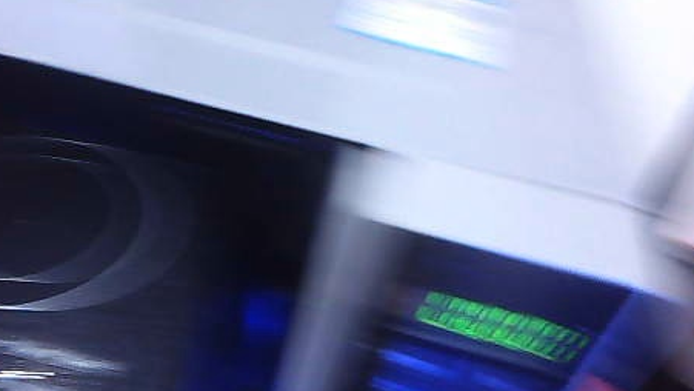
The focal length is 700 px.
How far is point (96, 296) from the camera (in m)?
0.41
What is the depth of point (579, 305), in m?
0.18
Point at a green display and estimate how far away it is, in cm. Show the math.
Pixel: (480, 322)
Edge pixels: (422, 304), (582, 349)
Apparent span = sqrt((582 - 422)**2 + (349 - 304)**2) = 166 px
True span ~ 4.5 cm
Depth = focal length * true span / apparent span = 700 * 4.5 / 166 = 19.0 cm
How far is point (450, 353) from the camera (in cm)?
20.5
